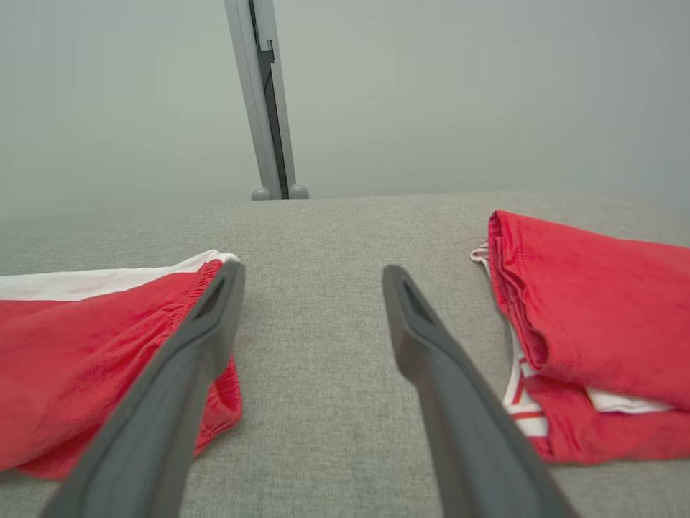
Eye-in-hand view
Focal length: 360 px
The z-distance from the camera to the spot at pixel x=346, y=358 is 8.4 inches.
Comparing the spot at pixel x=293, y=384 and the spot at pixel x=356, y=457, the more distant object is the spot at pixel x=293, y=384.
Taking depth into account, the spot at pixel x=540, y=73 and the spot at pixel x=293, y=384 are 24.9 inches apart.
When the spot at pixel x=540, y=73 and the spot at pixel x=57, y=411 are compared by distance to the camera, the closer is the spot at pixel x=57, y=411.
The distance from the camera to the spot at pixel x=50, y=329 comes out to 7.8 inches.
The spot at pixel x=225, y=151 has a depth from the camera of 26.0 inches.
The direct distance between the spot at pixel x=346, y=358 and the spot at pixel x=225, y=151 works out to 22.4 inches.
